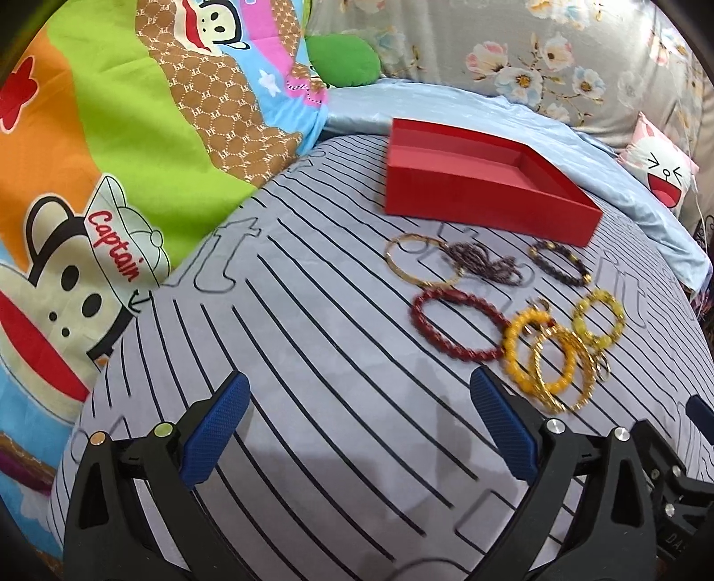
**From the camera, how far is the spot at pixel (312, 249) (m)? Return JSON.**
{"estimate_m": 0.21}

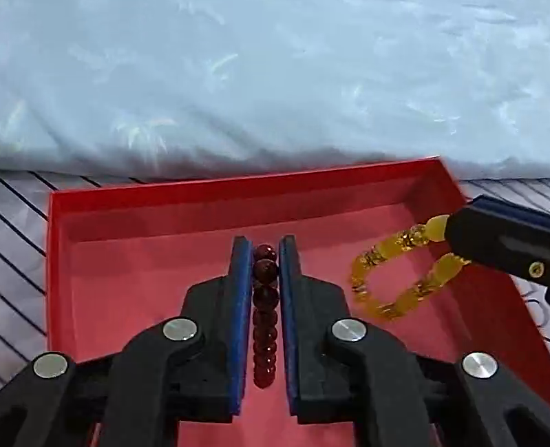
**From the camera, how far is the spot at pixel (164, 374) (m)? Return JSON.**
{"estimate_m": 0.07}

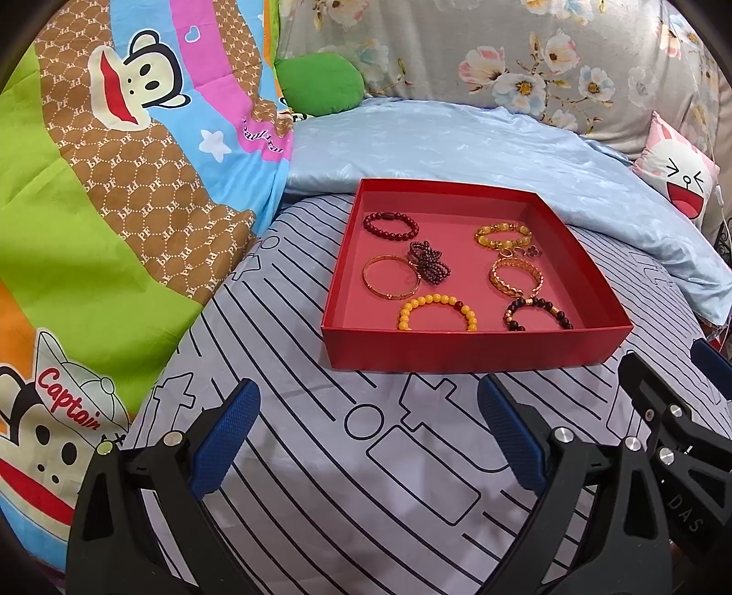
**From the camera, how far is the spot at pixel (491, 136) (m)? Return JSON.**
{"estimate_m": 0.58}

